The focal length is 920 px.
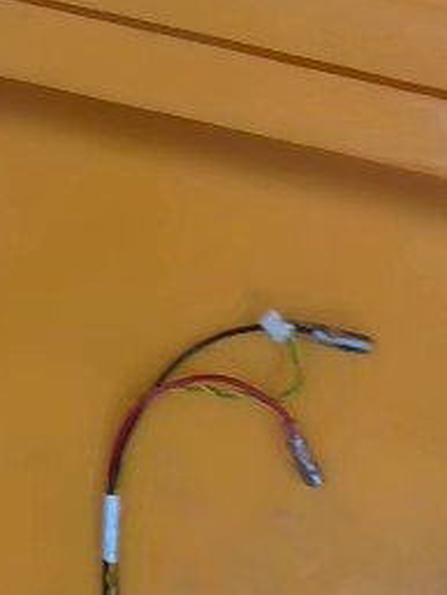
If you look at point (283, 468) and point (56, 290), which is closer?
point (56, 290)

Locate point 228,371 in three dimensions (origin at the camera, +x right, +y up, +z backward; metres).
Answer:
(0.001, -0.022, -0.272)

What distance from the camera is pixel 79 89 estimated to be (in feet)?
0.612

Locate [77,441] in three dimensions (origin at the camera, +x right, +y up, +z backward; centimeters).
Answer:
(-4.4, -4.4, -27.4)

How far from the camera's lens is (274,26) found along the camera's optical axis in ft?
0.614

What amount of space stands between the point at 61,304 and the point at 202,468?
0.067 metres

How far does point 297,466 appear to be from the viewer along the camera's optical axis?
0.281 meters

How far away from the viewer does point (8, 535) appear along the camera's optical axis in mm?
281

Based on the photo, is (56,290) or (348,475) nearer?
(56,290)

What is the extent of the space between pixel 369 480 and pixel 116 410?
80 millimetres

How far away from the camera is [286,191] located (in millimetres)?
260

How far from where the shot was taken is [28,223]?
255 mm

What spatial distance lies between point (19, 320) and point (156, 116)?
0.231 feet

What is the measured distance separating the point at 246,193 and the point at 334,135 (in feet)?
0.223

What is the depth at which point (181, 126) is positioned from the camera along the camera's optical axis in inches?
9.94

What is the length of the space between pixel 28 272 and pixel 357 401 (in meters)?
0.104

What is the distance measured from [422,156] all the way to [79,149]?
3.87 inches

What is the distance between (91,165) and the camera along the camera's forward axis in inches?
9.97

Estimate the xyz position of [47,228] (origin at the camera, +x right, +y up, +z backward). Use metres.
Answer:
(-0.050, 0.020, -0.256)

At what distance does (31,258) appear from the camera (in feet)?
0.847
